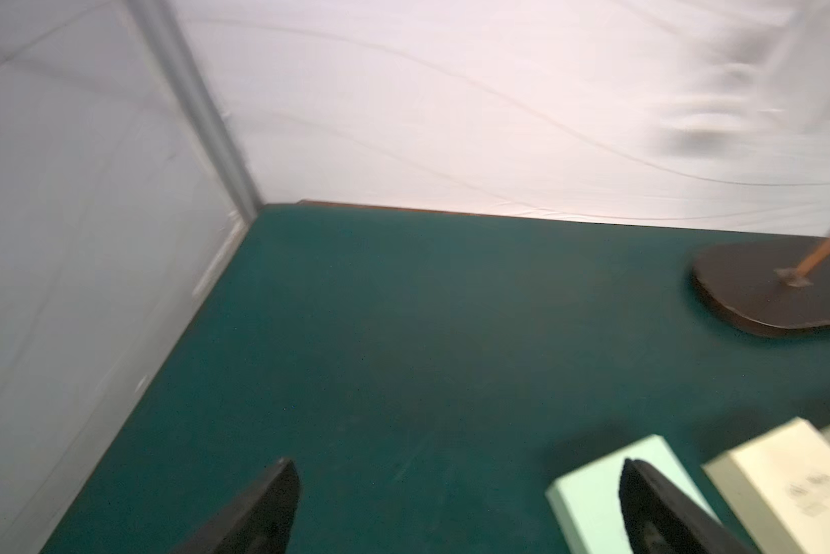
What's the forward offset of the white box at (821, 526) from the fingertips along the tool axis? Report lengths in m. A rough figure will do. about 0.07 meters
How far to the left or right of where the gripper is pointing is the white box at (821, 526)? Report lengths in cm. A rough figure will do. right 24 centimeters
